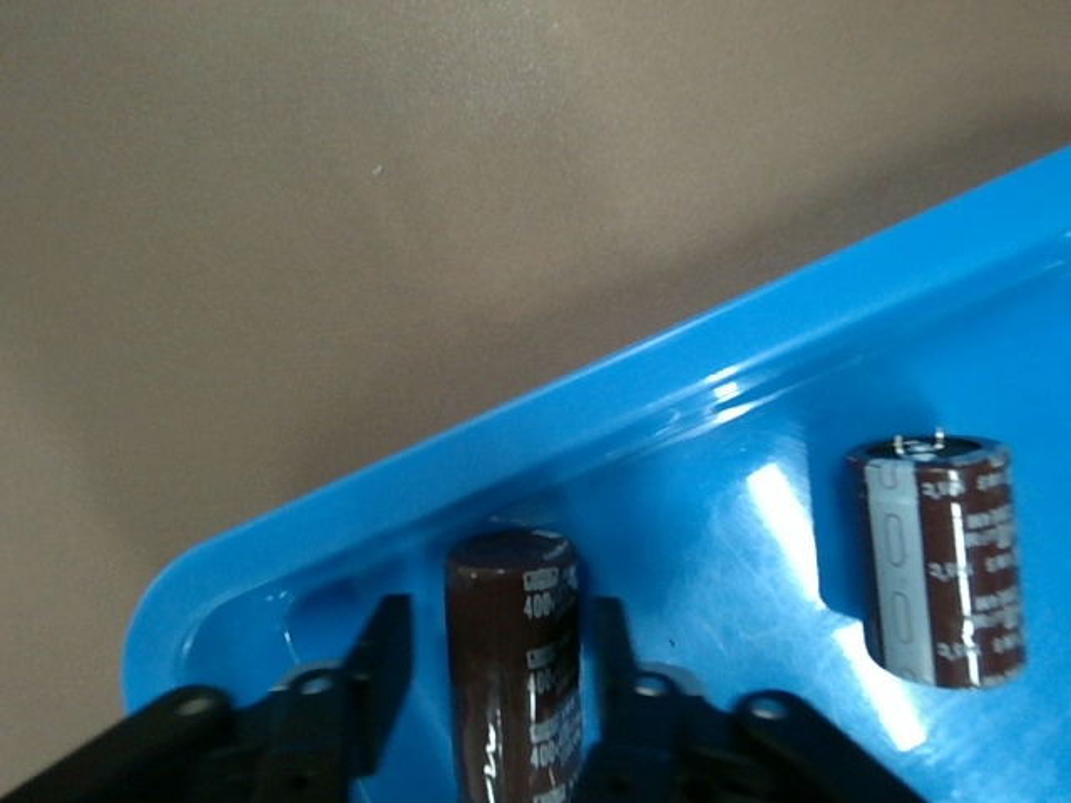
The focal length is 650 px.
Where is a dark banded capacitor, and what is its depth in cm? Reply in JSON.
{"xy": [939, 517], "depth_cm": 12.4}
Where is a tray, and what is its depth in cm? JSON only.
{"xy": [686, 455], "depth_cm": 15.1}
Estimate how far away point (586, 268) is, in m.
0.151
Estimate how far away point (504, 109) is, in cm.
14.9
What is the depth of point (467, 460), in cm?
12.3
